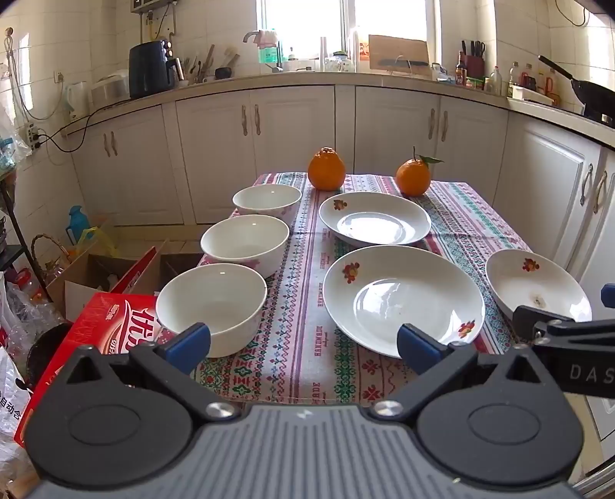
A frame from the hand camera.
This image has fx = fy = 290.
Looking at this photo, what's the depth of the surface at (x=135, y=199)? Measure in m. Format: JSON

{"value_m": 1.422}

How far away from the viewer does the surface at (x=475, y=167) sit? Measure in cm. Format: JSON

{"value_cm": 115.8}

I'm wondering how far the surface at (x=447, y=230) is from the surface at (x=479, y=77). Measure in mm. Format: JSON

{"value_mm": 1416}

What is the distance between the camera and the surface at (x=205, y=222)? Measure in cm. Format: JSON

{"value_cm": 147.8}

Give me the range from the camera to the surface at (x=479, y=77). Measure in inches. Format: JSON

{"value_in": 46.0}

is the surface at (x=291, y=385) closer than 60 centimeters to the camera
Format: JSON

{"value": true}

